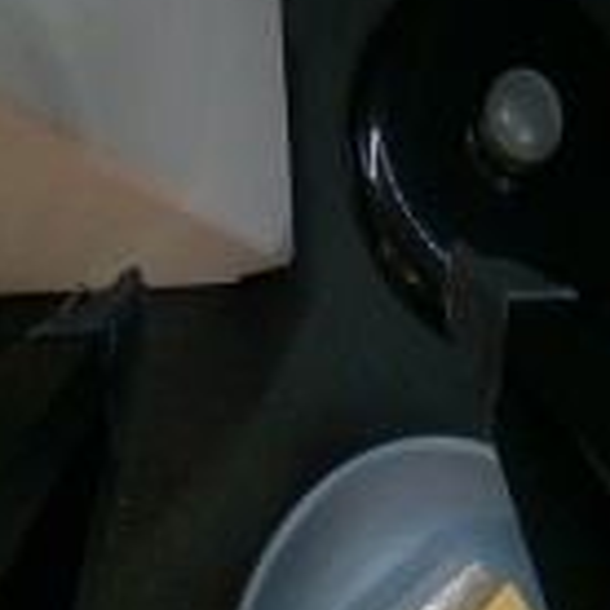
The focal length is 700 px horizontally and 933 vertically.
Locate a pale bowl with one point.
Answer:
[404, 598]

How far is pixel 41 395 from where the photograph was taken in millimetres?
94

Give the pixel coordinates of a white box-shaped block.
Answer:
[11, 6]

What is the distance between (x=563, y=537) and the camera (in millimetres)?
115

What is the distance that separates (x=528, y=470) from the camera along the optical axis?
122 mm

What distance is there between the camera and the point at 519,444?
0.408 ft

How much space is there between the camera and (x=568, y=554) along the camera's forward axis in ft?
0.372

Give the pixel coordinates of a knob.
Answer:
(497, 139)
